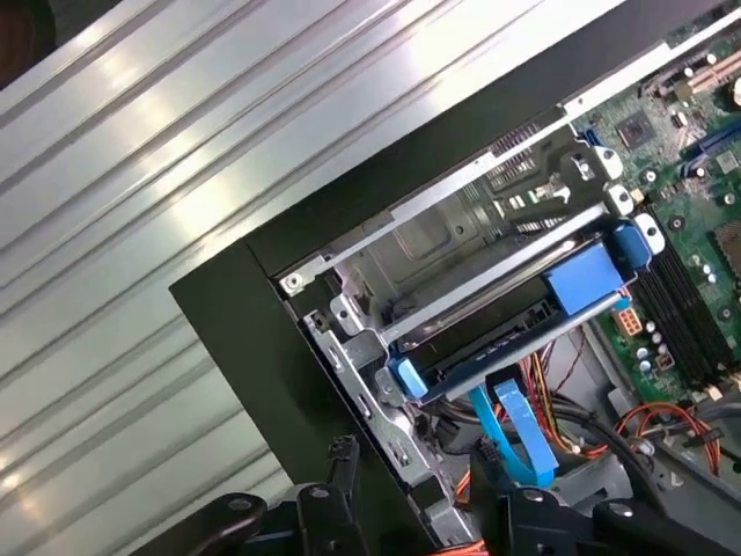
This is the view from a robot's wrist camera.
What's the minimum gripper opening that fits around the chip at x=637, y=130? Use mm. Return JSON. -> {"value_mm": 23}
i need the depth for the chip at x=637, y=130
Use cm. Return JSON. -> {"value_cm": 31.9}
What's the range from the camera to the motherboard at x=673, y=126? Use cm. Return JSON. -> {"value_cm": 31.9}
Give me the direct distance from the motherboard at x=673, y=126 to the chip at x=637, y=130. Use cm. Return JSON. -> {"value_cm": 2.6}
